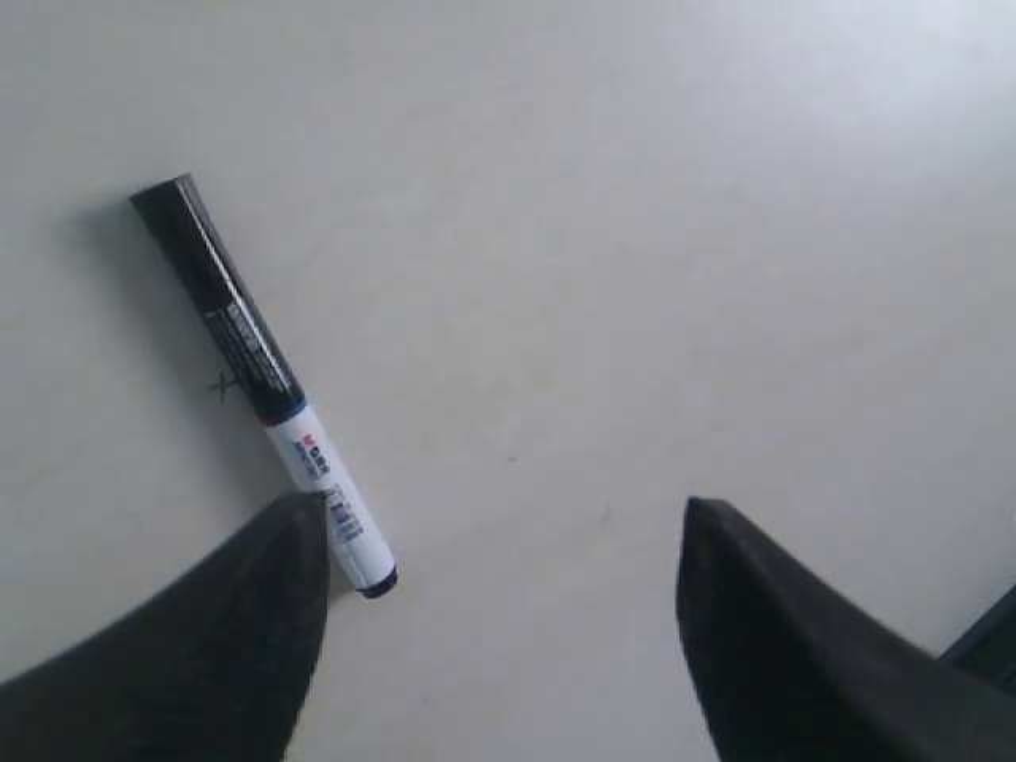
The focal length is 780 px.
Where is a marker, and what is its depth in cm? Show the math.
Position in the image: (264, 383)
Endpoints: (159, 185), (380, 595)
Size in the image = √((380 − 159)² + (595 − 185)²) = 466 px
Real size ≈ 14.5 cm
Distance = focal length × real size ÷ size in the image = 780 × 14.5 ÷ 466 = 24.3 cm
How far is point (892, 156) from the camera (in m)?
0.36
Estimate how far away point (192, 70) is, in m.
0.23
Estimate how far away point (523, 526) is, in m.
0.29
